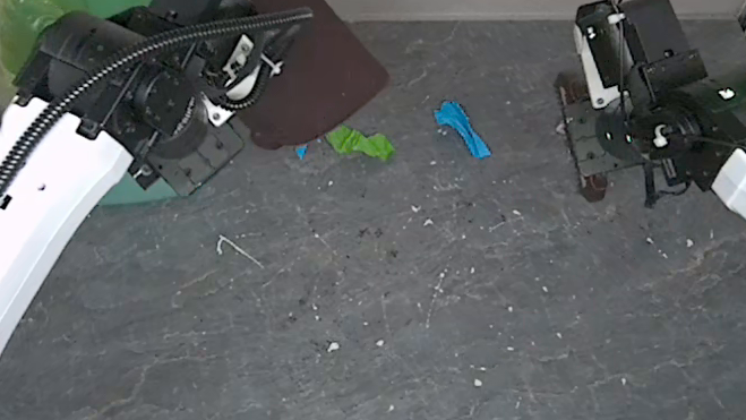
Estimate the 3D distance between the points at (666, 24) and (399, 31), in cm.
64.1
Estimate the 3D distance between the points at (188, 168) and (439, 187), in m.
0.49
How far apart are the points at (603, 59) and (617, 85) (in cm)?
2.2
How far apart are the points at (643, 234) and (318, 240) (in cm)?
39.7
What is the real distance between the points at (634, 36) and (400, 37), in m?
0.62
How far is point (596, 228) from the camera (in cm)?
101.7
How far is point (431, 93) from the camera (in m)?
1.15
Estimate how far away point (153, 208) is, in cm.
103.5
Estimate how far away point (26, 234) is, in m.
0.44
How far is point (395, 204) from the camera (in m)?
1.04
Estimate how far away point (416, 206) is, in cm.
103.2
